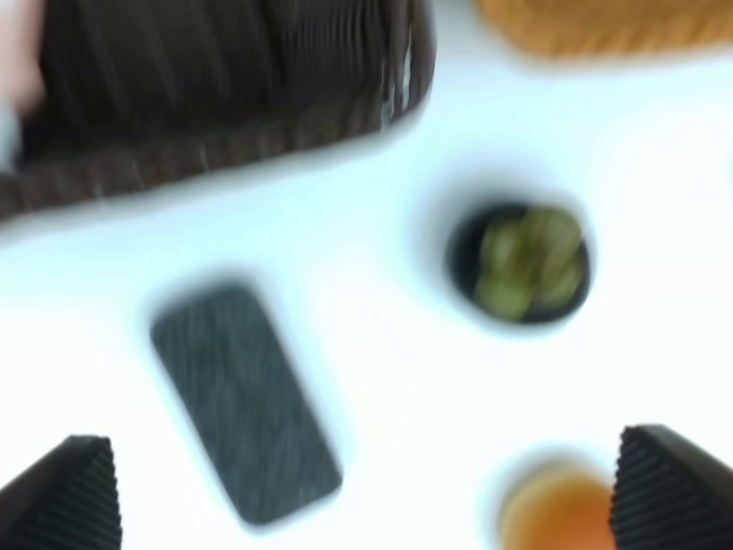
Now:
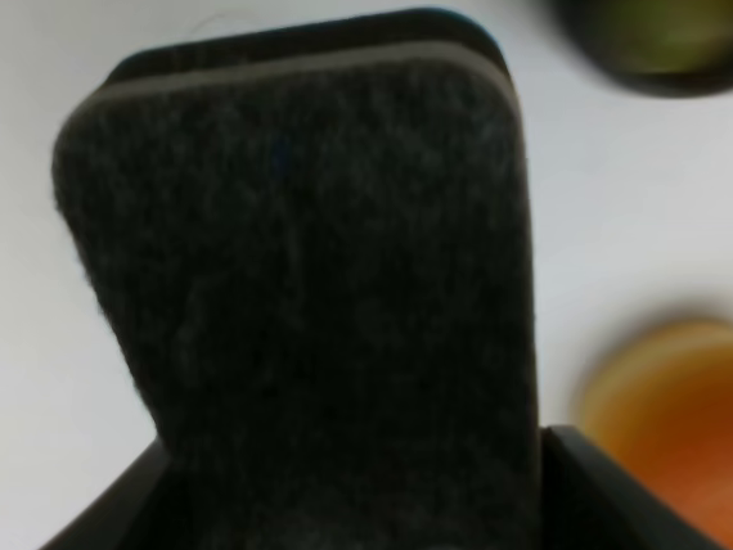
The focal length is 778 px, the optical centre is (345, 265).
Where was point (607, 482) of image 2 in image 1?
on the gripper
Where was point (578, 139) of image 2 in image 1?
[509, 332]
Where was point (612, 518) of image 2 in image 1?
on the gripper
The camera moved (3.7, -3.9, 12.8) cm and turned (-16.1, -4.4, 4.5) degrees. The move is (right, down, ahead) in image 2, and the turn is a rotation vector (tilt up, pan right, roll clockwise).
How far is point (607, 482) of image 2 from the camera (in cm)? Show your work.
In image 1: it moves with the camera, so can't triangulate
Estimated depth ≈ 9.9 cm
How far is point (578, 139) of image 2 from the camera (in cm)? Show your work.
In image 1: (509, 332)
Lens distortion: small
Without the rotation = (509, 332) rotated by (16.1, 4.4, -4.5) degrees = (573, 94)
Shift in y = 94 - 139 = -45 px
Pixels from centre = 94 - 265 = -171 px
Depth = (focal length * move down - pixels from centre * move ahead) / shift = (778 * (-3.9) - (-171) * 12.8) / (-45) = (-3034.2 - (-2188.8)) / (-45) = -845.4 / (-45) = 18.8 cm
